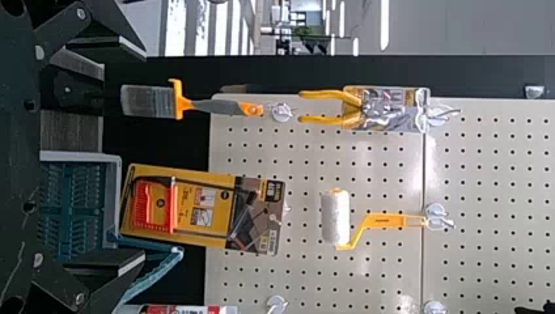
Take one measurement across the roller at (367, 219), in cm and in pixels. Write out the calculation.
True size ≈ 16.0 cm
Opposite edges: (322, 219), (426, 219)
Size in the image = 426 - 322 = 104 px
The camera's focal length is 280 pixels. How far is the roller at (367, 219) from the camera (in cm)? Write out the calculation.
Depth = focal length · true size / size in the image = 280 · 16.0 / 104 = 43.1 cm
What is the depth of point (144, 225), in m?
0.465
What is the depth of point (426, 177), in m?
0.515
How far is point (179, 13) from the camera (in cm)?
256.4
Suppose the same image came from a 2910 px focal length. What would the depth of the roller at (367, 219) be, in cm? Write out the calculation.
Depth = focal length · true size / size in the image = 2910 · 16.0 / 104 = 447.7 cm
